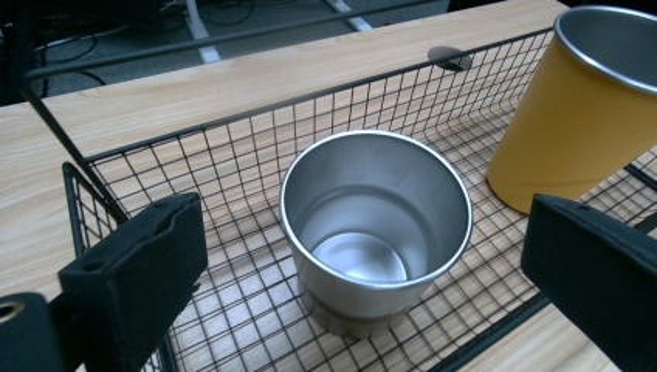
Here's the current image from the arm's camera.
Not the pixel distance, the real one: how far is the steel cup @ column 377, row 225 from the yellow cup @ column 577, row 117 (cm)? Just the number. 12
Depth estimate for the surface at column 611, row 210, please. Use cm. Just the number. 25
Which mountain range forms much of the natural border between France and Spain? The Pyrenees form much of the natural border between France and Spain.
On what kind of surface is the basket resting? The basket is resting on a light wood-grain tabletop.
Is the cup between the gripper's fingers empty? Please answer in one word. Yes
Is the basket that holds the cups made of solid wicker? No, the basket is made of dark wire mesh.
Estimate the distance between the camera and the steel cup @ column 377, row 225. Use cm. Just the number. 21
